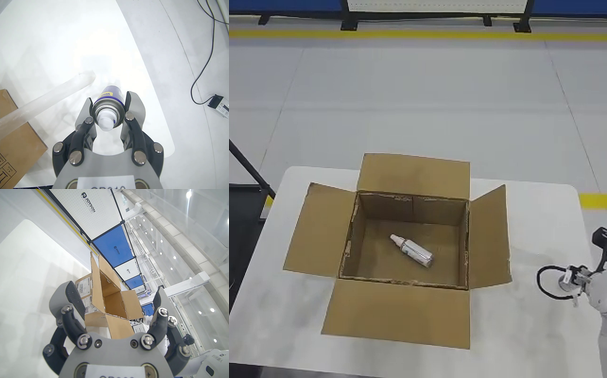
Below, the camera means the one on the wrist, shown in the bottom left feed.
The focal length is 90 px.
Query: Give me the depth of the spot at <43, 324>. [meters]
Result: approx. 0.269 meters
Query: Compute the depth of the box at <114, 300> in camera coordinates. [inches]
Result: approx. 26.2 inches
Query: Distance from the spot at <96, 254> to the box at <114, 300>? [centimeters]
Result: approx. 241.4 centimeters
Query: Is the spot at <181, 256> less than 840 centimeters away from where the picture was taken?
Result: yes
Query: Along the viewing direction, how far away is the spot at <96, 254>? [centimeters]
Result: approx. 273.2 centimeters
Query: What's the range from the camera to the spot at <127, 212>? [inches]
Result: approx. 230.4 inches
